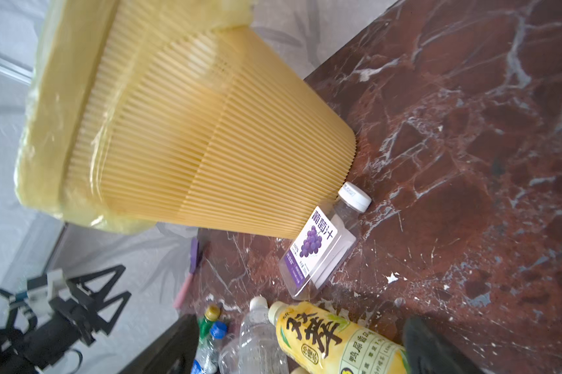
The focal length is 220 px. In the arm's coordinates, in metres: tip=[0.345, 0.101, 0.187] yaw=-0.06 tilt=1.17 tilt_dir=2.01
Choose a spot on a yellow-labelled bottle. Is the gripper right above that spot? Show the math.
Yellow-labelled bottle: at (350, 357)
Spot straight below the gripper: (440, 319)
Gap right in the picture ≈ -0.063 m
Gap up in the picture ≈ -0.027 m
Picture right, in the arm's axes = (cos(yaw), sin(yaw)) = (cos(-0.06), sin(-0.06)) = (0.998, -0.060)
Picture up, in the arm's axes = (-sin(yaw), cos(yaw)) = (0.060, 0.998)
Move = gap right × picture right + gap up × picture up = -0.063 × (0.998, -0.060) + (-0.027) × (0.060, 0.998) = (-0.064, -0.023) m
Target = tip + move = (0.345, 0.101) + (-0.064, -0.023) = (0.281, 0.078) m
Length of the move = √((-0.064)² + (-0.023)²) = 0.068 m
Lined up (within 0.02 m)? 0.068 ≥ 0.02, so no
